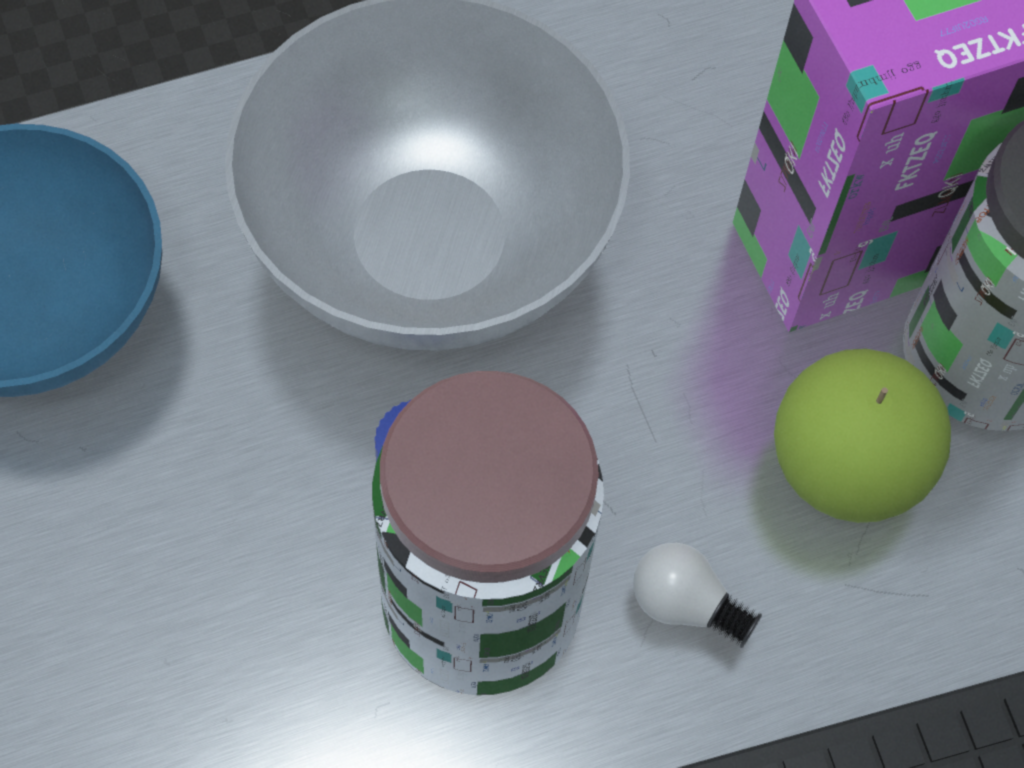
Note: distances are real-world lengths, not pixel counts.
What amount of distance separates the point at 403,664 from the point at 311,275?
178 mm

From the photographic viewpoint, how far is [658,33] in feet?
2.928

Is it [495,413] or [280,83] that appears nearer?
[495,413]

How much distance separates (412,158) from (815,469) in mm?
245

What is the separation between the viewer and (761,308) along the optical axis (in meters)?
0.828

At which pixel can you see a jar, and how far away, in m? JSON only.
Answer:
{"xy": [485, 530], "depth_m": 0.622}

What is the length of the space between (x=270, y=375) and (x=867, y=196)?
0.883 ft

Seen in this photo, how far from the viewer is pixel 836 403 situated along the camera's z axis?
29.00 inches

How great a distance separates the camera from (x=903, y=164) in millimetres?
714

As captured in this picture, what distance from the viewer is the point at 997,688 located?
29.10 inches

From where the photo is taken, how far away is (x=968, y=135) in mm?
714

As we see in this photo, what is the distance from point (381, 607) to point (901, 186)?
0.273 metres

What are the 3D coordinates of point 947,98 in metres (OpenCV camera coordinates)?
(0.162, -0.106, 0.679)

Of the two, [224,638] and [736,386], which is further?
[736,386]

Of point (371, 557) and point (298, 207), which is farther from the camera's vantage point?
point (298, 207)

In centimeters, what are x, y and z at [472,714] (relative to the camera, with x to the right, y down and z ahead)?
(-1.6, 13.4, 74.1)

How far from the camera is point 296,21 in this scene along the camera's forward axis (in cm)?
193.3

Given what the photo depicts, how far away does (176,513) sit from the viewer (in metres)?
0.775
